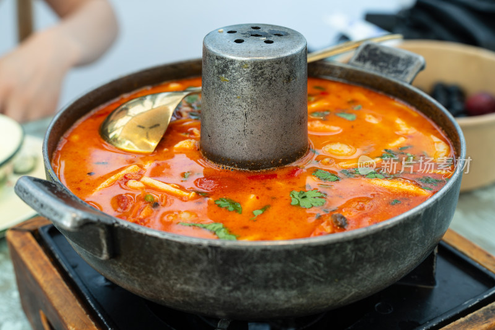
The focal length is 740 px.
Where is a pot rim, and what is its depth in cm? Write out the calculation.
Pixel: (284, 241)
Endpoints: (55, 182), (460, 173)
Size in the image = sqrt((460 - 55)^2 + (182 - 173)^2) = 405 px
Real size ≈ 23.3 cm
Distance from the camera = focal length * real size / size in the image = 740 * 23.3 / 405 = 42.6 cm
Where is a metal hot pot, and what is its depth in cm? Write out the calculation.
Pixel: (253, 262)
Endpoints: (28, 203), (455, 206)
Size in the image = sqrt((455 - 28)^2 + (206 - 203)^2) = 427 px
Real size ≈ 25.5 cm
Distance from the camera = focal length * real size / size in the image = 740 * 25.5 / 427 = 44.2 cm
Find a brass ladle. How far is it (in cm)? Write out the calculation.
Pixel: (161, 106)
Endpoints: (102, 135), (396, 34)
Size in the image = sqrt((396 - 102)^2 + (135 - 34)^2) = 311 px
Real size ≈ 24.3 cm
Distance from the camera = focal length * real size / size in the image = 740 * 24.3 / 311 = 57.8 cm
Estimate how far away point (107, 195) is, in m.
0.512
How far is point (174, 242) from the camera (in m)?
0.423
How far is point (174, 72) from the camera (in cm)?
66.4
